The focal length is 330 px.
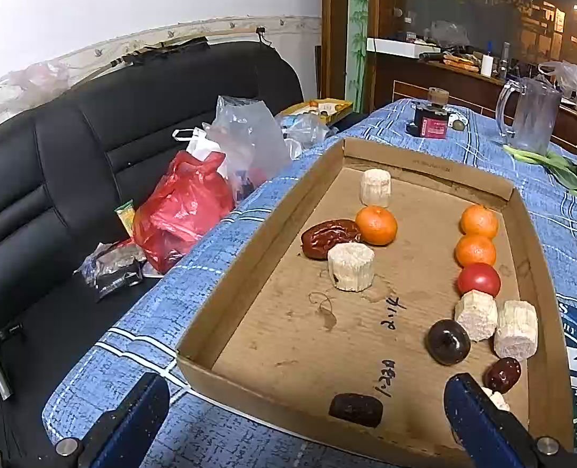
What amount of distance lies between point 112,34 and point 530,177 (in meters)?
1.28

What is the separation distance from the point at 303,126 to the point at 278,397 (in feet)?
3.23

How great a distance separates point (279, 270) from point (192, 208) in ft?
1.52

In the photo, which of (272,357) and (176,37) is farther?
(176,37)

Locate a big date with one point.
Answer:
[329,238]

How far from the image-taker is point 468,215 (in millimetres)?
261

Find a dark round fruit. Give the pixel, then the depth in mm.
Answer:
(448,342), 163 mm

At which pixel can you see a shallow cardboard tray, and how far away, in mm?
(256, 262), 214 mm

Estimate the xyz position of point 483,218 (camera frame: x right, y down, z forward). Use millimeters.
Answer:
(169, -19, 251)

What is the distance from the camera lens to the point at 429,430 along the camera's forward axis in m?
0.14

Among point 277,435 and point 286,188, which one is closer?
point 277,435

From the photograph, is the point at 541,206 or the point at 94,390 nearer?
the point at 94,390

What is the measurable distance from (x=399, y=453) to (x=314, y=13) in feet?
6.25

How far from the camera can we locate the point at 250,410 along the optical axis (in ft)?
0.46

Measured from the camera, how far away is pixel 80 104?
77.7cm

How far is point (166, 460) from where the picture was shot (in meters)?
0.12

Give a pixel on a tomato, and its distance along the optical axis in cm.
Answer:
[478,279], 19.2 cm

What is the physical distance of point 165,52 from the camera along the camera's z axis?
101.1cm

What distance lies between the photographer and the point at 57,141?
28.78 inches

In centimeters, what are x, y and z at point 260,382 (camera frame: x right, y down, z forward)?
(-1.6, 8.0, 16.4)

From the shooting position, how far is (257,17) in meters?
1.29
